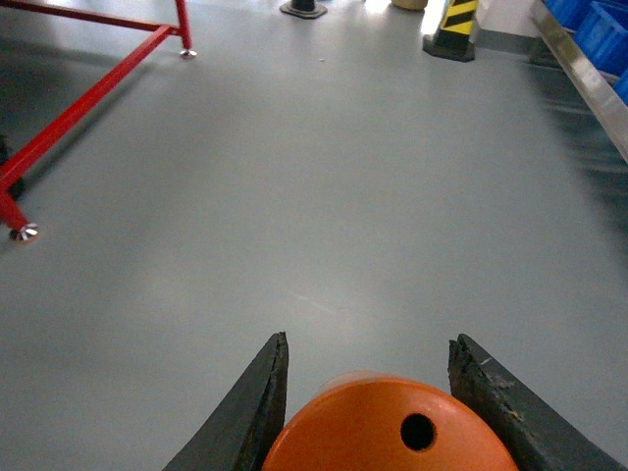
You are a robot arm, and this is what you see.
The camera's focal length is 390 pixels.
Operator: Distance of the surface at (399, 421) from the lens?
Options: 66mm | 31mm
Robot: 66mm
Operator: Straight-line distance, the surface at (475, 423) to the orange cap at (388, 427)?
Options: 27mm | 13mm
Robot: 27mm
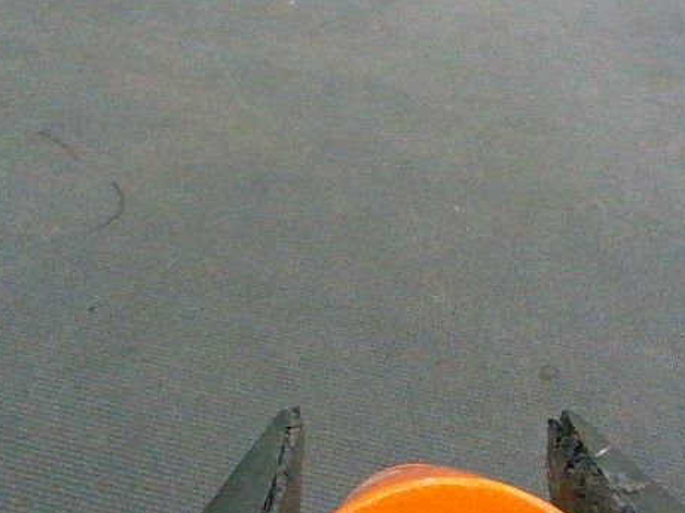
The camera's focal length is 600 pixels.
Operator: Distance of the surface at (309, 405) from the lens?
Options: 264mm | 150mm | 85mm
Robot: 264mm
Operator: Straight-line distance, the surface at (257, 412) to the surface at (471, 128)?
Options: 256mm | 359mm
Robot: 256mm
